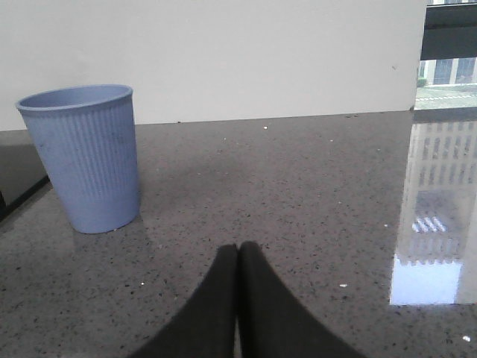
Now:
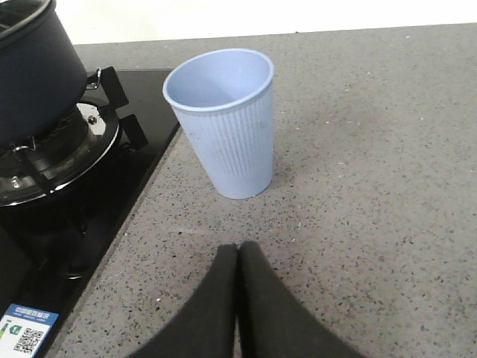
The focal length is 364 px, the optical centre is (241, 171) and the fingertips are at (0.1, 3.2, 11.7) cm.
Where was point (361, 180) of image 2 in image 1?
[225, 209]
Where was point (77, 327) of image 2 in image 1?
out of view
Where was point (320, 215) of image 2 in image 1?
[183, 237]
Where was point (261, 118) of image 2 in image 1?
[118, 131]
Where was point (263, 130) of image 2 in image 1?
[122, 146]
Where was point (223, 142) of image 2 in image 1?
[76, 151]
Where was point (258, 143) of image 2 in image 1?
[116, 159]
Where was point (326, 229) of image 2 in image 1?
[187, 247]
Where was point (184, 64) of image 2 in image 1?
[42, 92]
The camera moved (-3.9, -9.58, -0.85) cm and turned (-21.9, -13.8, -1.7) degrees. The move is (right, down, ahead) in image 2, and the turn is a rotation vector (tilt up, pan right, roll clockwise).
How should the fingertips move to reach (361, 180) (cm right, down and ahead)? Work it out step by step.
In image 1: (225, 209)
Lens distortion: small
Without the rotation = (225, 209) rotated by (21.9, 13.8, 1.7) degrees = (317, 67)
Parallax in y = 67 − 180 = -113 px
Pixels from centre = 67 − 171 = -104 px
Depth = (focal length × move down − pixels from centre × move ahead) ÷ parallax = (364 × (-9.58) − (-104) × (-0.85)) ÷ (-113) = (-3487.12 − 88.4) ÷ (-113) = -3575.52 ÷ (-113) = 31.6 cm
Right of the camera = (x − centre x) × depth ÷ focal length = (361 − 241) × 31.6 ÷ 364 = 10.4 cm
Down from the camera = (y − centre y) × depth ÷ focal length = (180 − 171) × 31.6 ÷ 364 = 0.8 cm
Offset = (right, down, depth) − fingertips = (10.4, 0.8, 31.6) − (0.1, 3.2, 11.7) = (10.3, -2.4, 19.9) cm
Between the fingers? no
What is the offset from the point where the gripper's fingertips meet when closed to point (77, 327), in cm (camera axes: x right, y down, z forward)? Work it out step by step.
In image 1: out of view, so can't triangulate
Depth ≈ 26.3 cm
Right of the camera ≈ -11.7 cm
Down from the camera ≈ 11.1 cm
Offset = (right, down, depth) − fingertips = (-11.7, 11.1, 26.3) − (0.1, 3.2, 11.7) = (-11.8, 7.9, 14.6) cm
Between the fingers? no
